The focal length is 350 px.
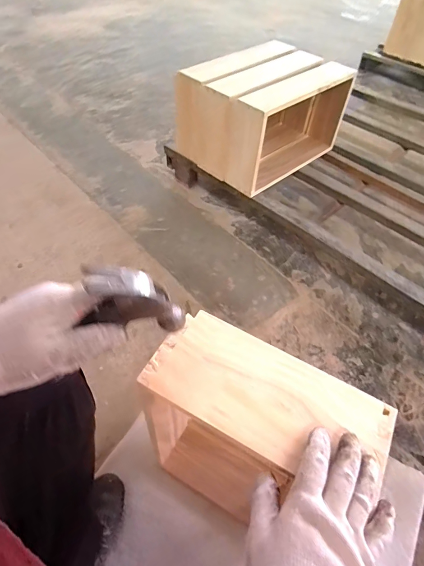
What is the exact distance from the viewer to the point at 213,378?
0.391 meters

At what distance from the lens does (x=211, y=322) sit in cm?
43.4

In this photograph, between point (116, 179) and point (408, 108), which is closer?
point (116, 179)

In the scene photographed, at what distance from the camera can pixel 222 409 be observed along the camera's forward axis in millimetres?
373

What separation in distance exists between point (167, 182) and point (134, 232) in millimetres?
277

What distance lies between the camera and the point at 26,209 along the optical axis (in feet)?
3.870

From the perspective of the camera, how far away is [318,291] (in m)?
1.037

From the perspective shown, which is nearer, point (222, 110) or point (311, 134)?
point (222, 110)

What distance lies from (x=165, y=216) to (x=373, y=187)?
2.337 feet

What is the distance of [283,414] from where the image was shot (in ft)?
1.219

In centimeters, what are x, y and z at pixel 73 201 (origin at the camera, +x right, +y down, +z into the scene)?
(-48.7, -28.8, 124.3)

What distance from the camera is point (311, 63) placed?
43.92 inches

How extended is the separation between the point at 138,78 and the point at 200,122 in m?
0.996

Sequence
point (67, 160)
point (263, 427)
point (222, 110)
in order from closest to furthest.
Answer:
point (263, 427), point (222, 110), point (67, 160)

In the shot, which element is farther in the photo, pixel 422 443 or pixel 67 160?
pixel 67 160

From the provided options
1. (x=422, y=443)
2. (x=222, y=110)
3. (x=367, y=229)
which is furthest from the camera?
(x=367, y=229)

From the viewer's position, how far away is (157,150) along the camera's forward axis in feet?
4.710

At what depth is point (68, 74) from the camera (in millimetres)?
1823

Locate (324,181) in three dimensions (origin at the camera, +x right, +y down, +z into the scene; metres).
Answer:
(0.391, -0.354, 1.230)

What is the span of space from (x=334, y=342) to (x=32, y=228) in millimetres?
974

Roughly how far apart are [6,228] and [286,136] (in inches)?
39.79

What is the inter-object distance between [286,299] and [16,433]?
29.93 inches

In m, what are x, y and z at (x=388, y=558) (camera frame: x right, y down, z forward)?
(0.329, 0.514, 0.661)
